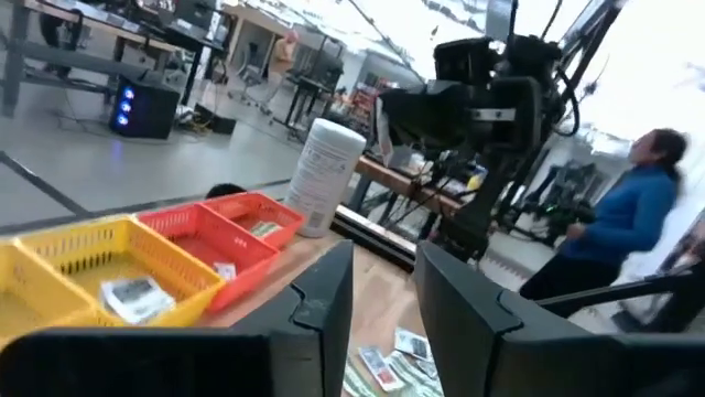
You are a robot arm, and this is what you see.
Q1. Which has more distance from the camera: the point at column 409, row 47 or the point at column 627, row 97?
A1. point at column 409, row 47

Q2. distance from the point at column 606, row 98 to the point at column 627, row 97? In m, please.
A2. 0.19

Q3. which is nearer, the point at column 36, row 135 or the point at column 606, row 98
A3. point at column 36, row 135

